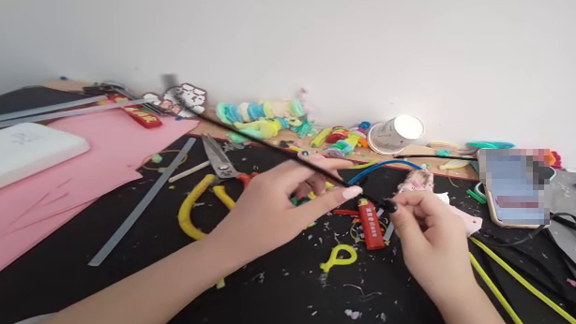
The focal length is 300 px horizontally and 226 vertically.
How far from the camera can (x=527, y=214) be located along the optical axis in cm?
31.2

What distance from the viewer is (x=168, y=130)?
1.522 feet

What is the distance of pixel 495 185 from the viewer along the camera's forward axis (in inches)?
13.99

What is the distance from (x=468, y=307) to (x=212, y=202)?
0.282 m

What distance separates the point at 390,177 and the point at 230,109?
257mm

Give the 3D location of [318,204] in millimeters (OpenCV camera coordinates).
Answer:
(25, 45, 252)

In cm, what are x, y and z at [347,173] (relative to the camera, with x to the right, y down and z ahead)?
(7.9, 2.2, 41.7)

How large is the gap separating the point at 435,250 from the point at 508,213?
0.182 metres

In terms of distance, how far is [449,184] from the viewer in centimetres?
39.0

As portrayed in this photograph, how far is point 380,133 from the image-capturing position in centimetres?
40.9

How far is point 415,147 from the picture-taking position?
475mm

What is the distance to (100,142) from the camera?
439mm

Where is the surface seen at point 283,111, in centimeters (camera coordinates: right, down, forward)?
(-0.5, -9.6, 45.2)

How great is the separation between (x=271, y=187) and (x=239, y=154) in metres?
0.191

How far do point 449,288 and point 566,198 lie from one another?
0.340 m

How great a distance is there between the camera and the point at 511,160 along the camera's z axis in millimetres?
376

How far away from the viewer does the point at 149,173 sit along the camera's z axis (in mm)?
409
